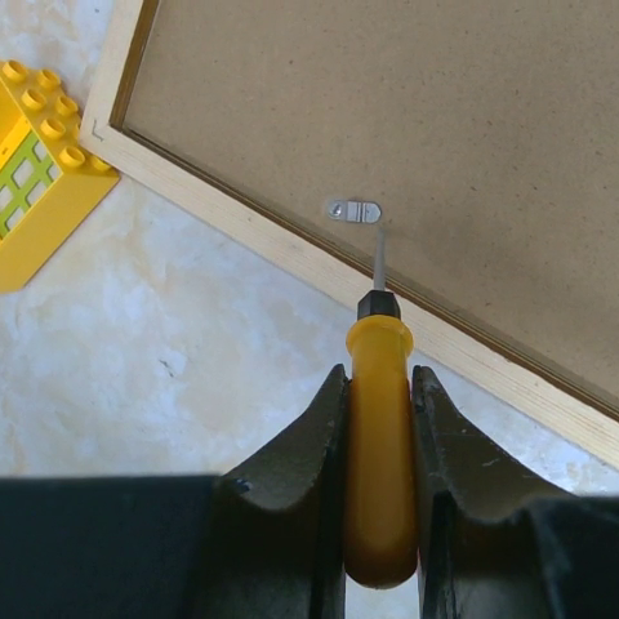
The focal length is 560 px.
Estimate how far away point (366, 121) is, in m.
0.213
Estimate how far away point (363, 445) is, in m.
0.116
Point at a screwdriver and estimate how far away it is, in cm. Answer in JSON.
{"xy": [378, 516], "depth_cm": 10.1}
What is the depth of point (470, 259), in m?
0.207
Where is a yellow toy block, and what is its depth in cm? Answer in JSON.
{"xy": [5, 186], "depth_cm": 28.9}
